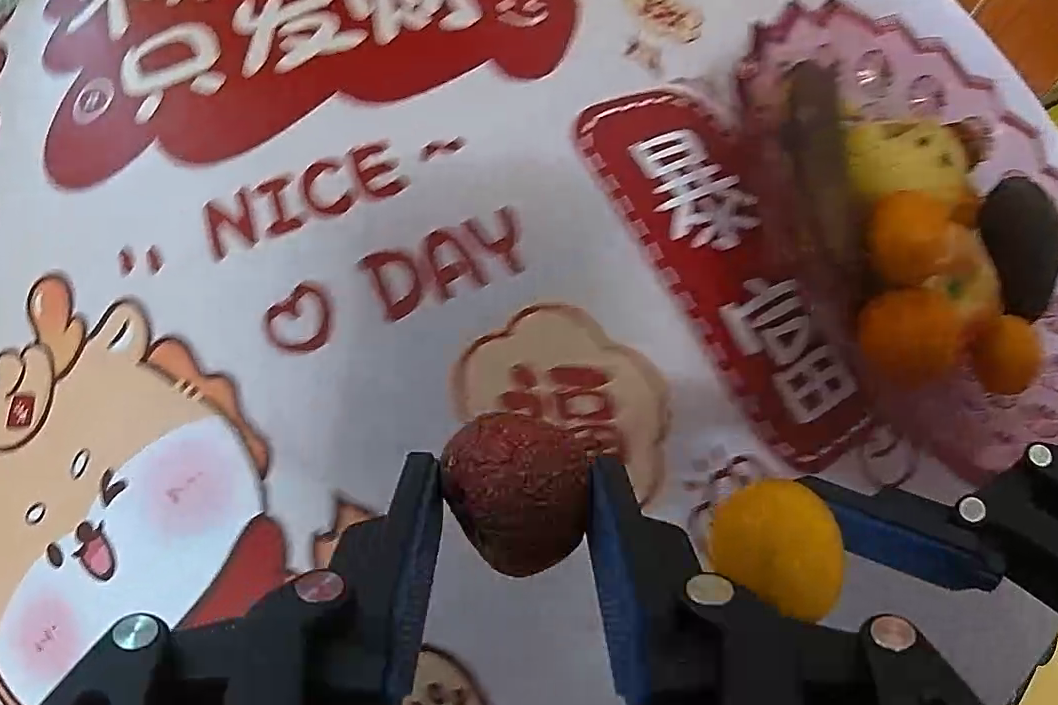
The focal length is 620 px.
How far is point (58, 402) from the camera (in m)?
0.209
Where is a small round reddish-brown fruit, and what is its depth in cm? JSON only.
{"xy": [515, 477], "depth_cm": 10.8}
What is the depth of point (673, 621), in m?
0.073
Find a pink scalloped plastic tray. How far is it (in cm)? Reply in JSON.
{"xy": [893, 75], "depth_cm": 29.2}
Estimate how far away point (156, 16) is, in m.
0.300
